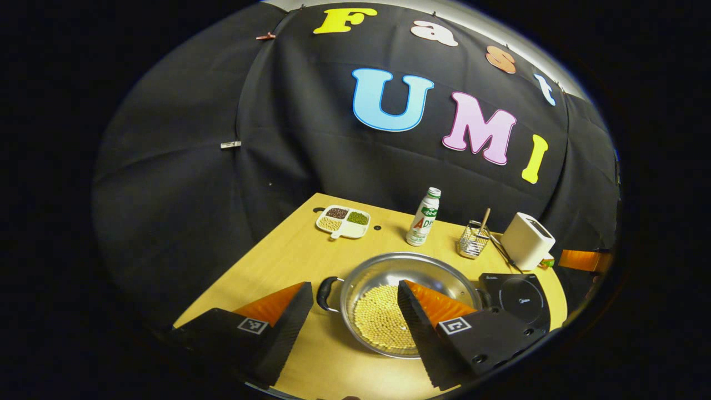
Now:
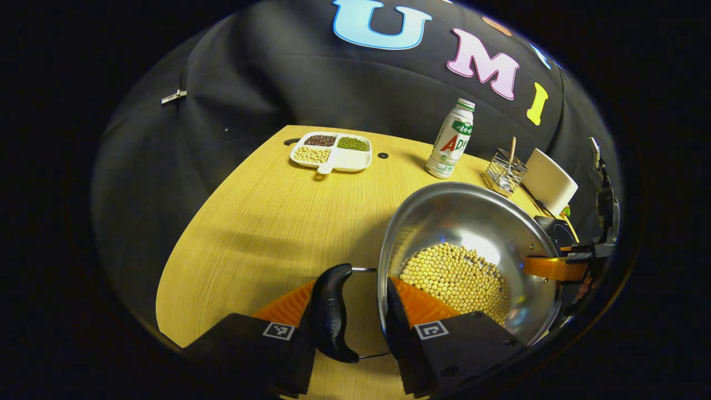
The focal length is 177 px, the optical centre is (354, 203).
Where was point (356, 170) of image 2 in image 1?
[355, 237]
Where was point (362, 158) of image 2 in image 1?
[361, 229]
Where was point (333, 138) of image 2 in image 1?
[346, 211]
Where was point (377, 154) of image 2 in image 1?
[373, 227]
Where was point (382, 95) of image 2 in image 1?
[388, 175]
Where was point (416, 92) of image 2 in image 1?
[415, 172]
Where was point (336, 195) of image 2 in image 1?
[338, 254]
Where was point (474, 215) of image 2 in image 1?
[414, 272]
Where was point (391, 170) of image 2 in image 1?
[379, 239]
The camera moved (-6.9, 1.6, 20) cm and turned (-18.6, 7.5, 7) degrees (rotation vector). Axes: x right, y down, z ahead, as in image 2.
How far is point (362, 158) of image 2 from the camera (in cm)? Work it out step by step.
In image 1: (361, 229)
Lens distortion: too large to triangulate
Depth by eye: about 33.5 cm
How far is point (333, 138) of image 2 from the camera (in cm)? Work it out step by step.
In image 1: (346, 211)
Lens distortion: too large to triangulate
Depth by eye: about 38.8 cm
